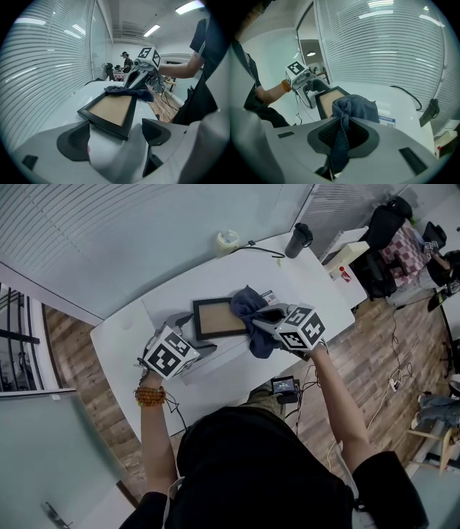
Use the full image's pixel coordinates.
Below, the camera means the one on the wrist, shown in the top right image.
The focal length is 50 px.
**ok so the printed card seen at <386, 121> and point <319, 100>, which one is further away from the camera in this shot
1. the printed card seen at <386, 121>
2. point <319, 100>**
2

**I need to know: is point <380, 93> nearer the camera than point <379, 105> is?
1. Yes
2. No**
2

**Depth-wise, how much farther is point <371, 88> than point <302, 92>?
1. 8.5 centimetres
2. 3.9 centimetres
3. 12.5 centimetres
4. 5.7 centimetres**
4

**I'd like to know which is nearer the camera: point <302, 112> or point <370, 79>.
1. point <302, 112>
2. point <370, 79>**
1

